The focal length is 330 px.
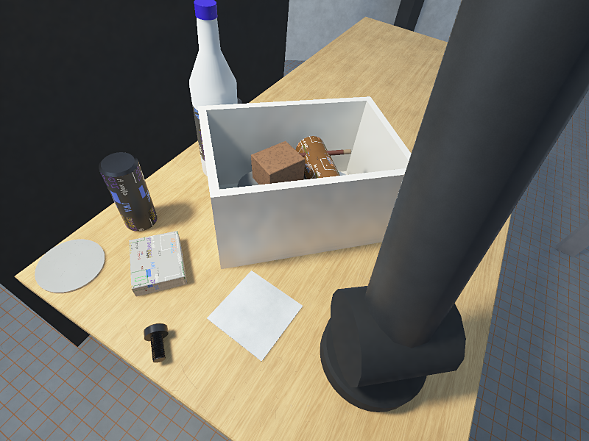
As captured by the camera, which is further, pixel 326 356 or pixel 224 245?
pixel 224 245

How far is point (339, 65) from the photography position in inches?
40.47

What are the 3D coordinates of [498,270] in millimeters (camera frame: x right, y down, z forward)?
(361, 89, 587)

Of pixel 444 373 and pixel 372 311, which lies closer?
pixel 372 311

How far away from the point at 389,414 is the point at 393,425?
0.50 inches

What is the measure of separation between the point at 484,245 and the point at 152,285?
1.406 ft

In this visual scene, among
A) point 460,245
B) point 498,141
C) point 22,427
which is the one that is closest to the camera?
point 498,141

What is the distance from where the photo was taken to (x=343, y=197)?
0.472m

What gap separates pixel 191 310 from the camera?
48.8cm

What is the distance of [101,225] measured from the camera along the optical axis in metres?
0.567

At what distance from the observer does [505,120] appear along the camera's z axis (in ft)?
0.611

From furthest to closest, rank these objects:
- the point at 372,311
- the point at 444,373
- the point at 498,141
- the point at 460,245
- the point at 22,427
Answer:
the point at 22,427
the point at 444,373
the point at 372,311
the point at 460,245
the point at 498,141

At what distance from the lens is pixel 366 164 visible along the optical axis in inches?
24.35

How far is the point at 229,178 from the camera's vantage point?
2.107 ft

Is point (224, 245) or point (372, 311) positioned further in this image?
point (224, 245)

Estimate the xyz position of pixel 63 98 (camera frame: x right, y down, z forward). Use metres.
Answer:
(-0.551, -0.293, 0.791)

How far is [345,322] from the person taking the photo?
377 millimetres

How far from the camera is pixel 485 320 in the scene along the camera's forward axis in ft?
1.717

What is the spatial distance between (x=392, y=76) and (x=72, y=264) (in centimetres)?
96.2

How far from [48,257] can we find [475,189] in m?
0.588

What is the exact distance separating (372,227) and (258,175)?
210mm

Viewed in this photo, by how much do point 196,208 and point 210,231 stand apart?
0.061 metres

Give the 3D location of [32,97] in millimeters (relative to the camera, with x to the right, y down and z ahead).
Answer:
(-579, -272, 732)
